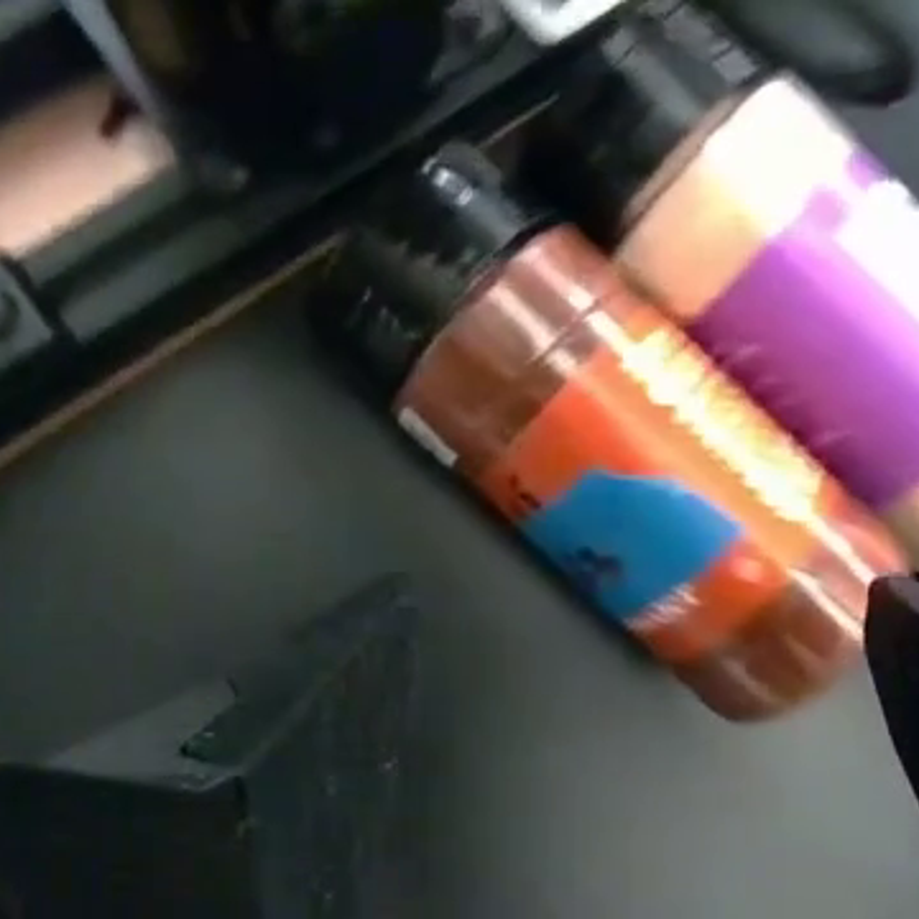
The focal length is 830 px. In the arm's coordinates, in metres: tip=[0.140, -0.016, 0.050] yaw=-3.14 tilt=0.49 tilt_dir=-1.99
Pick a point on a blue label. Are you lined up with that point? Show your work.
Blue label: pixel (619, 511)
Spot straight below the gripper: (532, 589)
Offset right in the image ≈ 0.008 m
Offset up in the image ≈ 0.014 m
Image right, in the arm's axes = (cos(yaw), sin(yaw)) = (cos(-3.14), sin(-3.14)) = (-1.000, -0.002)
Image up, in the arm's axes = (-sin(yaw), cos(yaw)) = (0.002, -1.000)
Move = offset right · image right + offset up · image up = 0.008 · (-1.000, -0.002) + 0.014 · (0.002, -1.000) = (-0.008, -0.014) m
New position = tip + move = (0.140, -0.016) + (-0.008, -0.014) = (0.132, -0.030) m
Length of the move = √((-0.008)² + (-0.014)²) = 0.016 m
Lined up (within 0.02 m)? 0.016 < 0.02, so yes
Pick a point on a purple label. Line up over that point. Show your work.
Purple label: pixel (871, 333)
Spot straight below the gripper: (532, 589)
Offset right in the image ≈ 0.053 m
Offset up in the image ≈ 0.046 m
Image right, in the arm's axes = (cos(yaw), sin(yaw)) = (cos(-3.14), sin(-3.14)) = (-1.000, -0.002)
Image up, in the arm's axes = (-sin(yaw), cos(yaw)) = (0.002, -1.000)
Move = offset right · image right + offset up · image up = 0.053 · (-1.000, -0.002) + 0.046 · (0.002, -1.000) = (-0.053, -0.046) m
New position = tip + move = (0.140, -0.016) + (-0.053, -0.046) = (0.087, -0.062) m
Length of the move = √((-0.053)² + (-0.046)²) = 0.070 m
Already lined up (within 0.02 m)? 0.070 ≥ 0.02, so no
